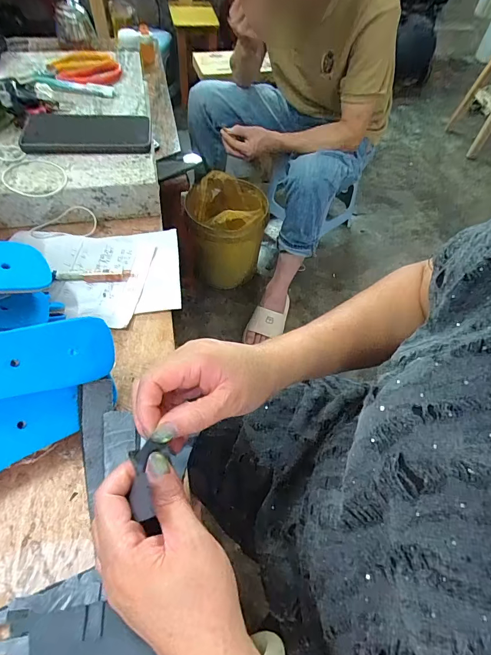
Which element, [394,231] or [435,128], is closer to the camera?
[394,231]

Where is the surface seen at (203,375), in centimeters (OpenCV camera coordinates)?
(-3.0, 3.5, 27.3)

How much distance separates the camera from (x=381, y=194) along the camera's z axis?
1786 millimetres

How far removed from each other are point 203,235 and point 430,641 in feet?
3.604

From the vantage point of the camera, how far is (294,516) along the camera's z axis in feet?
1.288

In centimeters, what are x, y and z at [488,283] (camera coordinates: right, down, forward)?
(14.5, -2.6, 22.1)

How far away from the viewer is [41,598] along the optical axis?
260 millimetres

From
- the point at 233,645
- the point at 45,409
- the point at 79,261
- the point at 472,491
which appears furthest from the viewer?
the point at 79,261

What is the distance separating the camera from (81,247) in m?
0.464

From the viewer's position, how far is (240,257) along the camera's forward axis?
1.214 m

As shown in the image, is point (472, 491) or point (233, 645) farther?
point (233, 645)

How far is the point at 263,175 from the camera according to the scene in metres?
1.722

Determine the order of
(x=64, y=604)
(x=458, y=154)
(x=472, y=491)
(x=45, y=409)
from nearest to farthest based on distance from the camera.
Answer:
(x=472, y=491) < (x=64, y=604) < (x=45, y=409) < (x=458, y=154)

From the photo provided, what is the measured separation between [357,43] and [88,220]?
84.5 cm

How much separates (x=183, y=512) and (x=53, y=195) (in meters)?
0.402

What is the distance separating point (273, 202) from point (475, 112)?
5.219 feet

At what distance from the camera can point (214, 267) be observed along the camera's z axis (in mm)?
1265

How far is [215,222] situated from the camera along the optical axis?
3.644 ft

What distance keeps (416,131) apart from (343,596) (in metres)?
2.390

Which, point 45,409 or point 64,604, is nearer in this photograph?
point 64,604

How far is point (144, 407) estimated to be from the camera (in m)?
0.259

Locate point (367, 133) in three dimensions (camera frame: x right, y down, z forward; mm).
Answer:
(378, -603, 1156)

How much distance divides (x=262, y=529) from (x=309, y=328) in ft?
0.762
